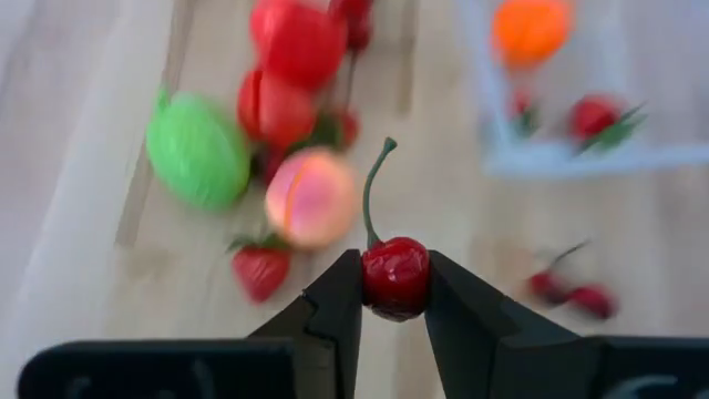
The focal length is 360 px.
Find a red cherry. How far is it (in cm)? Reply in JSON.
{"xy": [396, 276], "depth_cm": 9.2}
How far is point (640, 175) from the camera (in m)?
0.257
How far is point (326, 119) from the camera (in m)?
0.227
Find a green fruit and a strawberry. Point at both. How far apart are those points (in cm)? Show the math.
Green fruit: pixel (198, 150), depth ≈ 19.2 cm
Strawberry: pixel (260, 272), depth ≈ 20.1 cm
Difference in the image plane ≈ 7.4 cm
Depth difference = 20.1 - 19.2 = 0.9 cm
Straight-line distance = sqrt(difference in the image plane^2 + depth difference^2) = sqrt(7.4^2 + 0.9^2) = 7.5 cm
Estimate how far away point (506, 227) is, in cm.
23.8
